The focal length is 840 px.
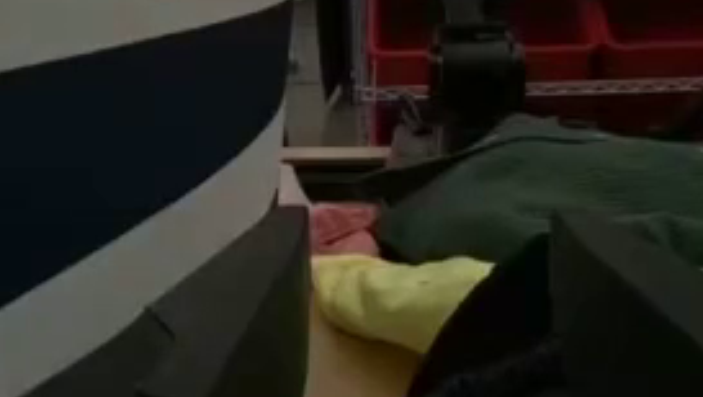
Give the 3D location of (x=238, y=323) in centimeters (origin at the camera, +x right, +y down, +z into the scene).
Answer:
(-1.0, 1.1, 7.4)

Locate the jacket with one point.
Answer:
[490, 380]

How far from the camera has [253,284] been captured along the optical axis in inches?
3.22

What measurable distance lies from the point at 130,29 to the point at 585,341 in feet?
0.464

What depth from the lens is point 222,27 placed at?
0.227 metres

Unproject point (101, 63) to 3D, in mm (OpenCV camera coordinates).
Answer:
(-58, -32, 194)

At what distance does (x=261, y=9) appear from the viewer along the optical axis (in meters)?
0.240

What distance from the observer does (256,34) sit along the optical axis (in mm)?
242

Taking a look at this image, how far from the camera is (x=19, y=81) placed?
17.6cm

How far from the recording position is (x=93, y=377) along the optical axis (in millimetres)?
66

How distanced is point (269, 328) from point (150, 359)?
0.013 meters

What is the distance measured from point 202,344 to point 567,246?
5.1 centimetres

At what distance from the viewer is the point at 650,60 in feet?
6.371

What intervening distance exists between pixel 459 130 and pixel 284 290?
679 millimetres

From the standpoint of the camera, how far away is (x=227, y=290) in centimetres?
8.1
